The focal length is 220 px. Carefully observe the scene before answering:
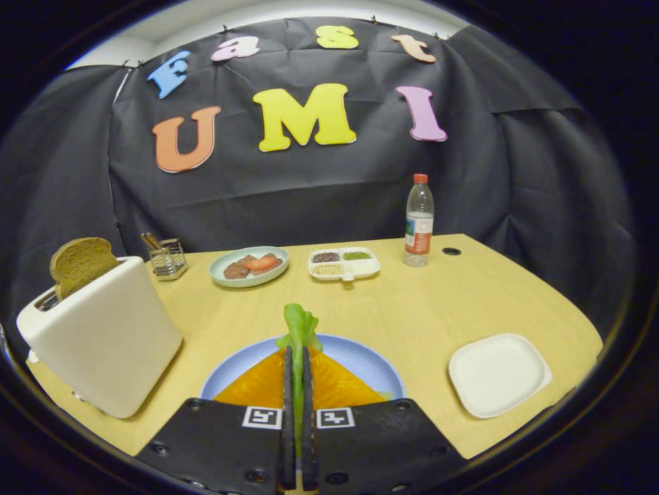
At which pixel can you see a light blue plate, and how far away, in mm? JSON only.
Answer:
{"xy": [366, 361], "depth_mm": 224}

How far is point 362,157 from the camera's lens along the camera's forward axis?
2.503 ft

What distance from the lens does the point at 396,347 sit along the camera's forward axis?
0.27 meters

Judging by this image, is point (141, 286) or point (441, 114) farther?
point (441, 114)

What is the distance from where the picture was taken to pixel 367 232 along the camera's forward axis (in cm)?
86.0

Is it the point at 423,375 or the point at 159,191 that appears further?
the point at 159,191

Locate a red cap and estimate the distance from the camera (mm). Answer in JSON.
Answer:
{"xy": [421, 178], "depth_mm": 451}

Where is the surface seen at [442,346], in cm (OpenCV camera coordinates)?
(16.4, 15.7, 25.3)

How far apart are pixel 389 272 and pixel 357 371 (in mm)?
315

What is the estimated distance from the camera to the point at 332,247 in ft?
2.27

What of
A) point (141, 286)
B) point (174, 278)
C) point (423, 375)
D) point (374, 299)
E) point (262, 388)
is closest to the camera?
point (262, 388)

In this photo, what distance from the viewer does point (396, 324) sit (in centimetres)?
31.9

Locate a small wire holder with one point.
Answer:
(167,258)

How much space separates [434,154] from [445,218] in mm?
317

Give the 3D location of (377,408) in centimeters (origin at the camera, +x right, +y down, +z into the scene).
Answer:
(2.1, 7.0, 6.1)

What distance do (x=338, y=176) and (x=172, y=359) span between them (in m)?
0.79

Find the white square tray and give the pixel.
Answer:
(497, 374)

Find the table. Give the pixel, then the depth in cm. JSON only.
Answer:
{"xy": [412, 309], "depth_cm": 35.1}

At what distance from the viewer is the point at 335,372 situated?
10.3cm

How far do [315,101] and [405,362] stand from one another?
0.93 m

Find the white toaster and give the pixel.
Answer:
[101,337]

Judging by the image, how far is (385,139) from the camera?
0.74m

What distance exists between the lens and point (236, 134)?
692 millimetres
